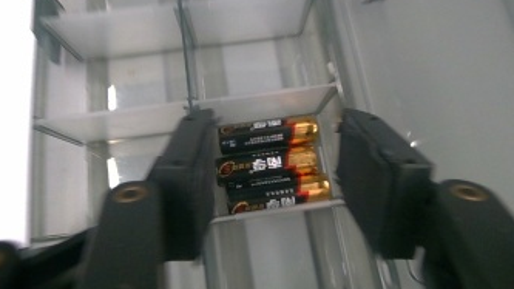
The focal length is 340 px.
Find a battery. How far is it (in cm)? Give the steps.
Pixel: (278, 133)
Edges: (266, 121), (270, 147)
Size in pixels = √((270 − 266)² + (147 − 121)²) = 26 px
True size ≈ 1.3 cm
Distance from the camera = focal length × true size ÷ size in pixels = 340 × 1.3 ÷ 26 = 17.0 cm
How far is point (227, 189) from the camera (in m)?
0.158
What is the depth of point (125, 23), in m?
0.161
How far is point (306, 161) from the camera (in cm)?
16.2
